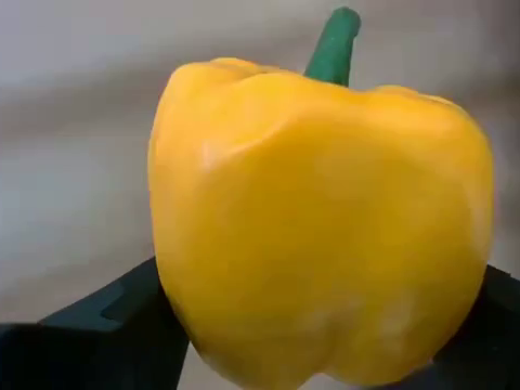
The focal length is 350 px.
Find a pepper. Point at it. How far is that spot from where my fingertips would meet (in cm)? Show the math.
Where the fingertips would meet: at (311, 254), depth ~ 10.9 cm
Pepper: at (321, 180), depth ~ 5.9 cm
Ahead = object depth - fingertip depth = 5.9 - 10.9 = -5.0 cm
Right of the fingertips ~ -0.3 cm
Down from the fingertips ~ -2.1 cm
Total distance = sqrt(ahead**2 + right**2 + down**2) = sqrt((-5.0)**2 + (-0.3)**2 + (-2.1)**2) = 5.4 cm
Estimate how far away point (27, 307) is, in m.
0.17
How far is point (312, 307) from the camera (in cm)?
6.7
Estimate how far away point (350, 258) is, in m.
0.06
